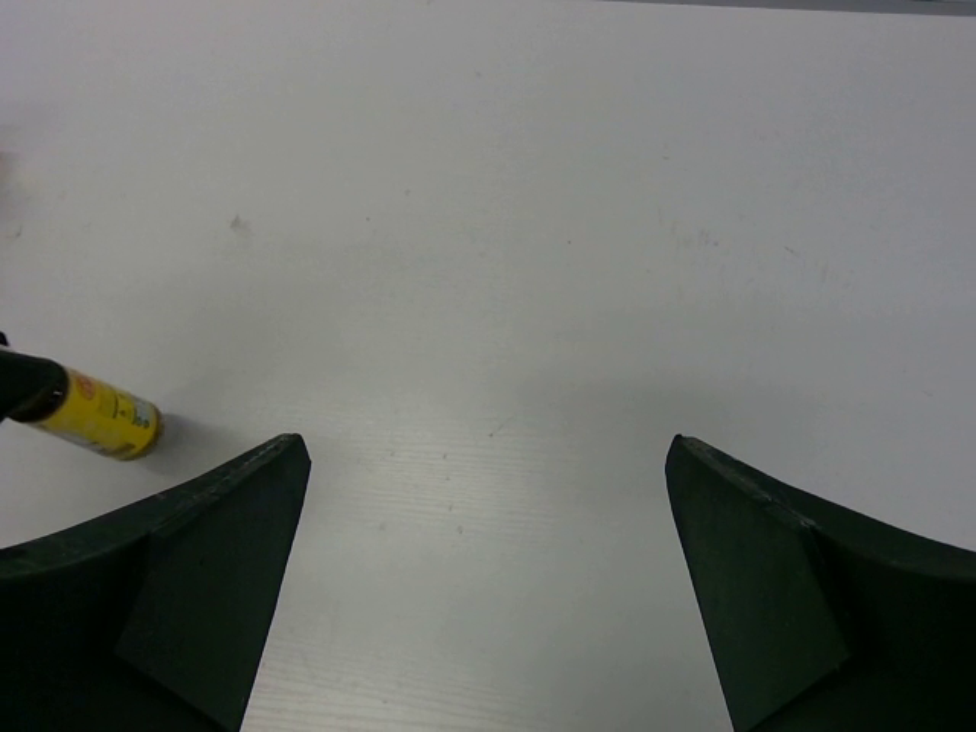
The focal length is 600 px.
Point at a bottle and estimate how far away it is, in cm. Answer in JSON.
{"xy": [63, 403], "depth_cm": 33.9}
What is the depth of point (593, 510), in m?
0.401
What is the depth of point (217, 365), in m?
0.452
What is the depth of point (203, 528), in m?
0.098
